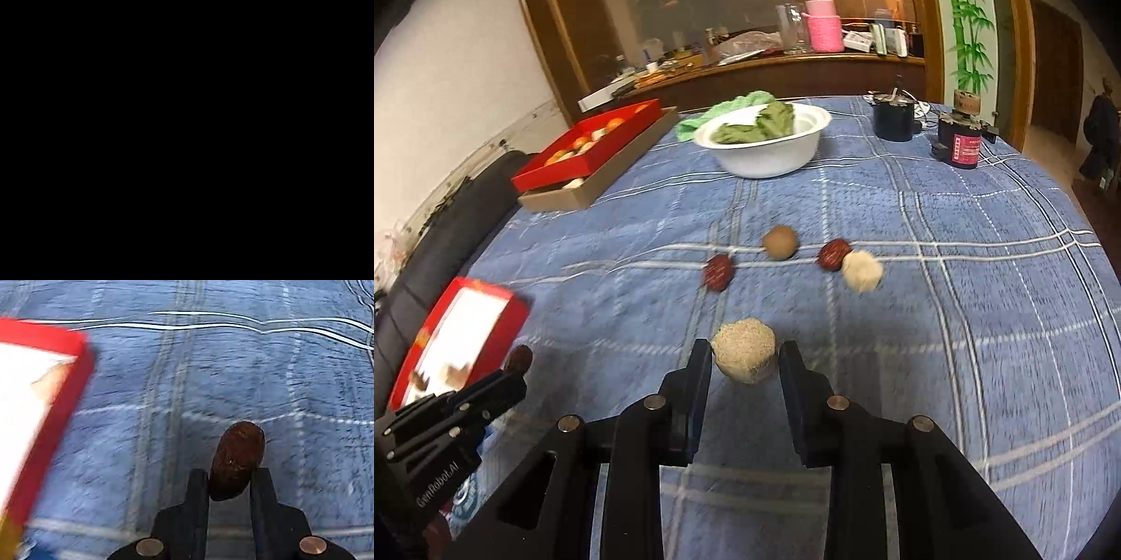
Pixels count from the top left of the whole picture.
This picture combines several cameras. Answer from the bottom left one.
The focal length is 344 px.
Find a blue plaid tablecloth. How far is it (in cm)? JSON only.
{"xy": [219, 287], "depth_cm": 28.1}
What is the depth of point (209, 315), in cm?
25.4
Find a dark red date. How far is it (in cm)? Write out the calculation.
Pixel: (236, 458)
Edges: (221, 500), (252, 422)
Span in the image = sqrt((252 - 221)**2 + (500 - 422)**2) = 84 px
Physical span ~ 3.2 cm
Distance from the camera = focal length * physical span / span in the image = 344 * 3.2 / 84 = 13.1 cm
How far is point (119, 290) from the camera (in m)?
0.270
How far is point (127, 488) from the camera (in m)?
0.164
